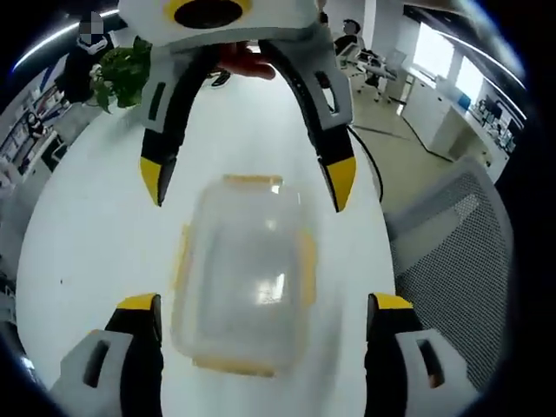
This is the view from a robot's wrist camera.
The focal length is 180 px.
[INFO] camera depth of the point at [279, 139] (centimeters): 33.3
[INFO] closer to viewer the point at [173, 69] vs the point at [171, 223]: point at [173, 69]
[INFO] which nearer the point at [281, 145] vs the point at [405, 132]: point at [281, 145]
[INFO] est. distance the point at [171, 223] to the point at [279, 139] (centimeters): 24.1
[INFO] the point at [192, 356] camera range (centimeters): 14.6
